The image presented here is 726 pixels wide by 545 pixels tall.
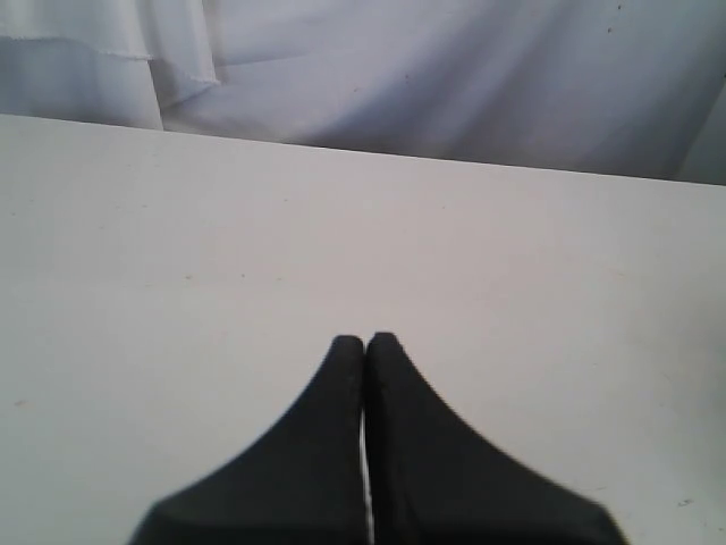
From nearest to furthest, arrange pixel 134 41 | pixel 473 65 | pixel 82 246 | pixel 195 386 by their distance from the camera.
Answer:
pixel 195 386
pixel 82 246
pixel 134 41
pixel 473 65

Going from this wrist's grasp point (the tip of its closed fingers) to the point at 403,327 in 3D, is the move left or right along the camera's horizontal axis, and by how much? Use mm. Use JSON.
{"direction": "right", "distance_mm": 30}

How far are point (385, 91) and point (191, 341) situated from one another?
21.71 inches

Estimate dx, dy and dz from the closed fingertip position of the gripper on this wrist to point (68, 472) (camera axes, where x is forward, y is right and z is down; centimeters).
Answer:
(17.8, -15.6, 8.7)

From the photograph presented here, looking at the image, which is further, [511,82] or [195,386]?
[511,82]

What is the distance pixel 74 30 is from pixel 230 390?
2.060 ft

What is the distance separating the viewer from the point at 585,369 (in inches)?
15.43

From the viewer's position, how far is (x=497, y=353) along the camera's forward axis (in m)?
0.40

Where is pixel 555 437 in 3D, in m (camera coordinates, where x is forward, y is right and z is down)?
(0.340, 0.117, 0.115)

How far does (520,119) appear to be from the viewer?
873mm

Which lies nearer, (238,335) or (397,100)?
(238,335)

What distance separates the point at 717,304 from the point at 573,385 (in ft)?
0.60

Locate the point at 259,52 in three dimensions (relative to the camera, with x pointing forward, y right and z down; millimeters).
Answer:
(806, -146, -279)

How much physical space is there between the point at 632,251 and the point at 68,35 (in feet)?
2.45

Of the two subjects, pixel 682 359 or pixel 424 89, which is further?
pixel 424 89

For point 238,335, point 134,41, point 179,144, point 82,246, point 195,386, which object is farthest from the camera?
point 134,41

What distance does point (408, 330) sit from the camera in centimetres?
41.3

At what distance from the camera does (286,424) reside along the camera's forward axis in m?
0.08

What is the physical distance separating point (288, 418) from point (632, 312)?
0.43 meters

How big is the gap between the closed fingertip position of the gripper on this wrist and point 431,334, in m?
0.30

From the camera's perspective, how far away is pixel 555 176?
2.189 feet

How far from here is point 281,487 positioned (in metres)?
0.06

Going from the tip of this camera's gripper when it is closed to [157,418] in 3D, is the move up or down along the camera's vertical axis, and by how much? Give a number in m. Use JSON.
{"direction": "down", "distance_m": 0.069}

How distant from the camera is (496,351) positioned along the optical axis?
0.40 metres

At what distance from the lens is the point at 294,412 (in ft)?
0.28

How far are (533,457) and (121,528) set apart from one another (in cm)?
22.4

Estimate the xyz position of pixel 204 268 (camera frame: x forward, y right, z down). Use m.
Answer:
(0.461, -0.129, 0.017)
